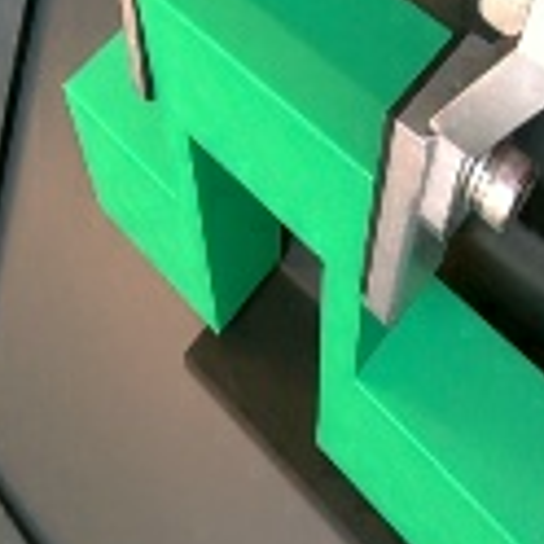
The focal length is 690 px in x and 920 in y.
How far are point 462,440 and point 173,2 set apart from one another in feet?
0.314

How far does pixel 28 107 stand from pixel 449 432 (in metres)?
0.234

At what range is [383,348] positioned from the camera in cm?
16.8

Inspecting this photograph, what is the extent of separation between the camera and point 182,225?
19.5cm

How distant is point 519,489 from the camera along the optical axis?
151 mm

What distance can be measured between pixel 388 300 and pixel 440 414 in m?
0.040

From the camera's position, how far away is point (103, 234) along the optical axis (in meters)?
0.295

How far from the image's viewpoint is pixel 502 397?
0.161 metres

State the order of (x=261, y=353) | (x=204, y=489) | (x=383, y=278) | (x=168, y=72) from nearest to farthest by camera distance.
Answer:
1. (x=383, y=278)
2. (x=168, y=72)
3. (x=261, y=353)
4. (x=204, y=489)

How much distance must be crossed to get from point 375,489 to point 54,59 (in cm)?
20.3

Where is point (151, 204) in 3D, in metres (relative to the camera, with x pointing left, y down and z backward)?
(0.036, -0.015, -0.203)

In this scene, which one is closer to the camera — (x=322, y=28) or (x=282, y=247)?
(x=322, y=28)

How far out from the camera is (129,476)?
30.0cm

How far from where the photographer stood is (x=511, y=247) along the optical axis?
15.2 centimetres

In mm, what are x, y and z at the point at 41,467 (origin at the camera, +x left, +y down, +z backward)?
(116, 74, -336)

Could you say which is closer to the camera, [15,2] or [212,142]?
[212,142]

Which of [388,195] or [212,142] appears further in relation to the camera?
[212,142]

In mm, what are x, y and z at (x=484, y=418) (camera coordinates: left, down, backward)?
(-49, 25, -158)

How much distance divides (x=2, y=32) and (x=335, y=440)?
21.0 cm

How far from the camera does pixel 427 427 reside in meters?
0.158

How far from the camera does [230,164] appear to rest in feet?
0.505

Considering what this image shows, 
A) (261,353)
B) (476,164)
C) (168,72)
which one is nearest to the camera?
(476,164)

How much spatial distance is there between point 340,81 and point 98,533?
242 mm
